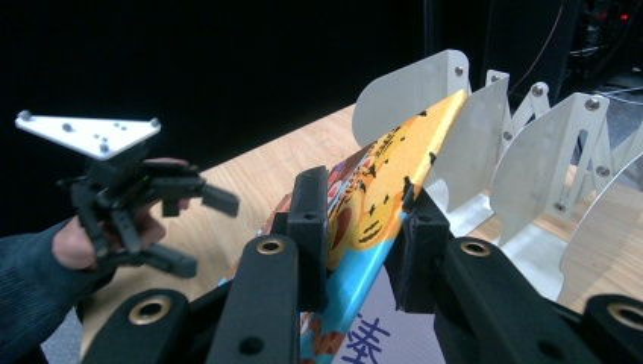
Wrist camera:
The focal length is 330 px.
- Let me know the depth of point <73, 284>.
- About 13.0 inches.
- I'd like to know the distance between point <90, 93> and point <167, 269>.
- They're about 28.7 inches apart.
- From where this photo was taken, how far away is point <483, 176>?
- Estimated at 14.3 inches.
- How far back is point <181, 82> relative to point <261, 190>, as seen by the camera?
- Depth difference is 14.6 inches.
